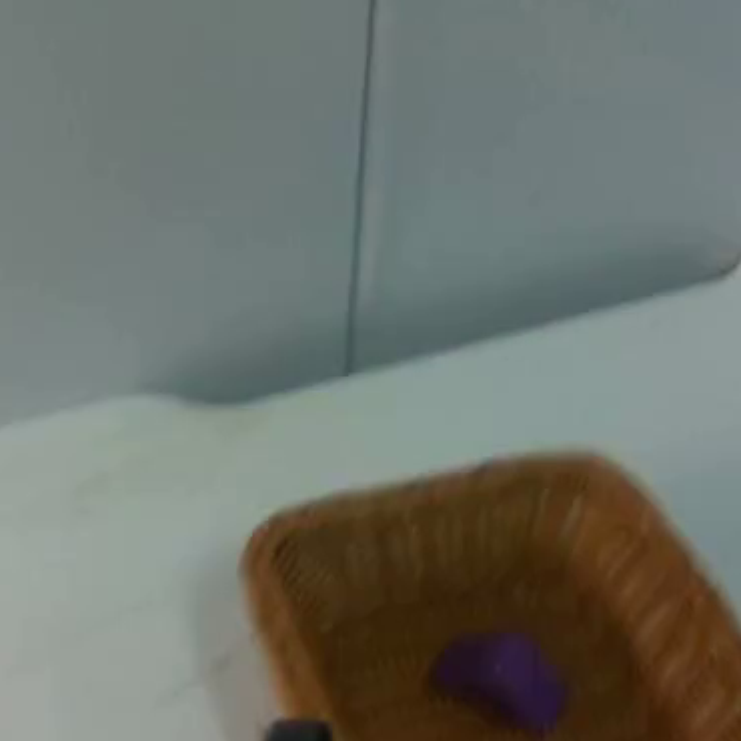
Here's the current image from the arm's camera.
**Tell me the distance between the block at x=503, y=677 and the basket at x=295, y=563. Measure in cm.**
11

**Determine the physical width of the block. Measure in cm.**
4

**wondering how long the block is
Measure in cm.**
6

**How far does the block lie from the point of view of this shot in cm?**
55

